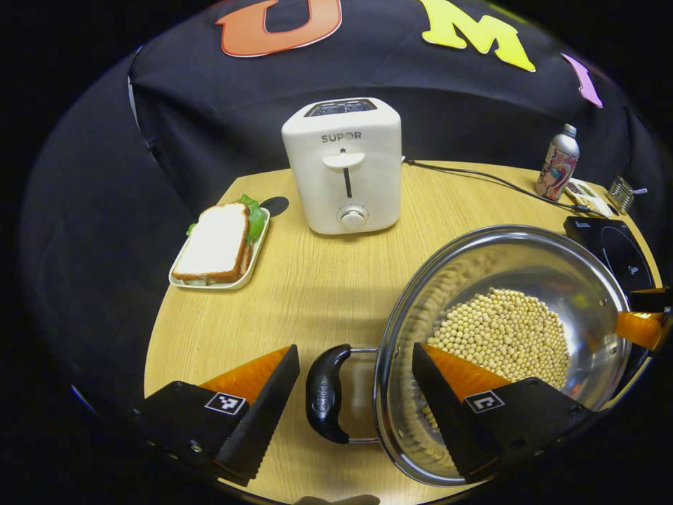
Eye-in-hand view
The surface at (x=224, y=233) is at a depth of 25.8 cm.
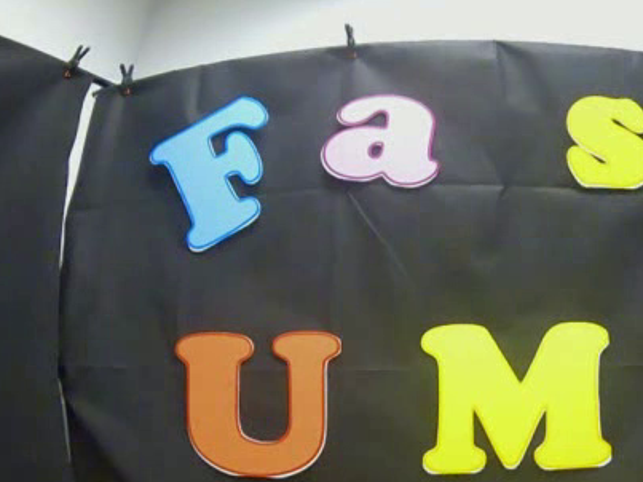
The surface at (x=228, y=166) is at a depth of 83.4 cm.
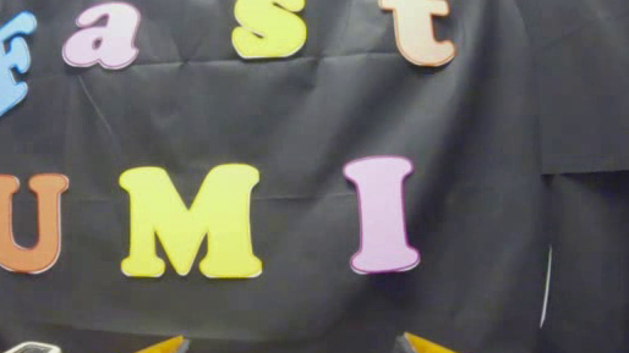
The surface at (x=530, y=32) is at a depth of 90.4 cm.
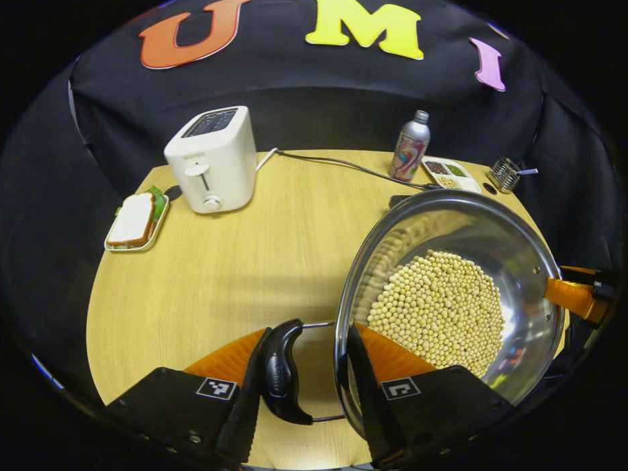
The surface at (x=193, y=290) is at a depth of 21.3 cm.
